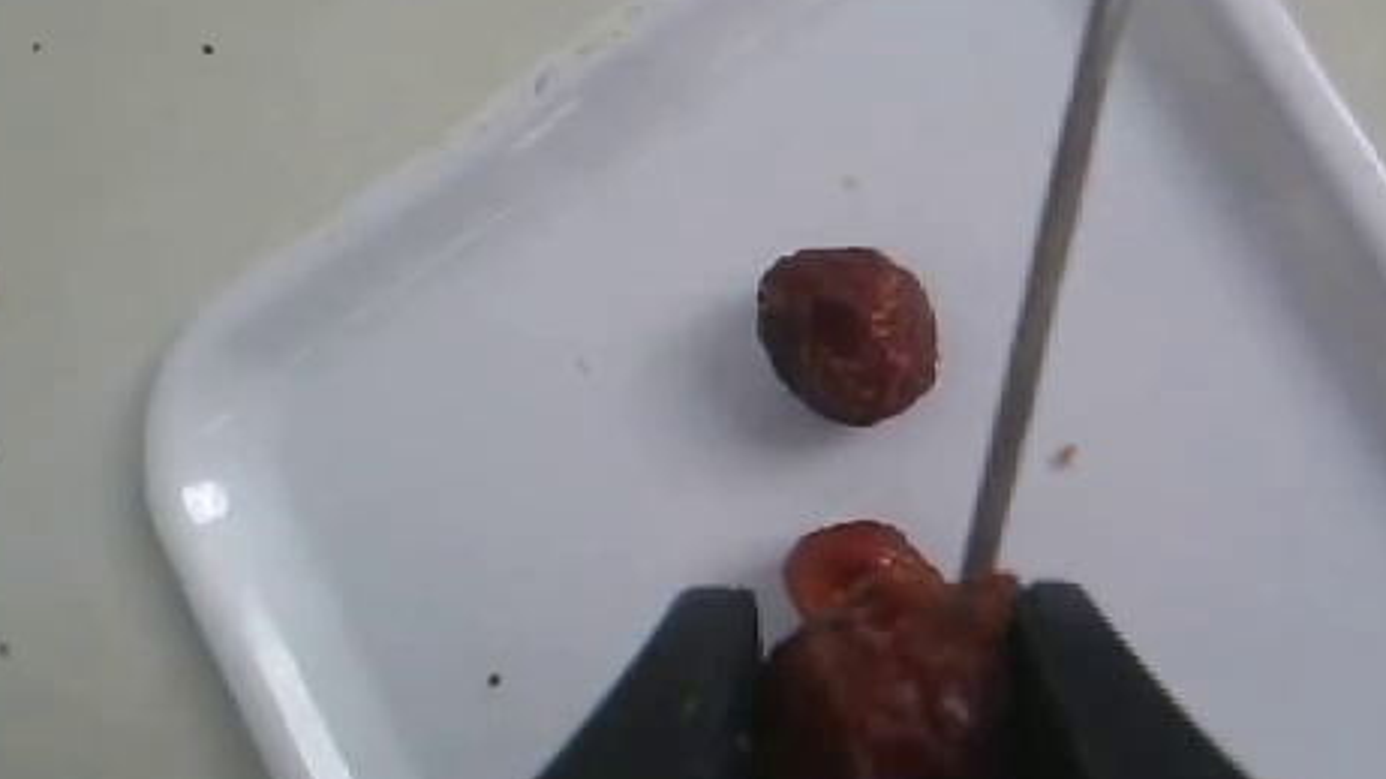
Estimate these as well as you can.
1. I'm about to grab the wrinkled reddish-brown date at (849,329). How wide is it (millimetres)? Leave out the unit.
25
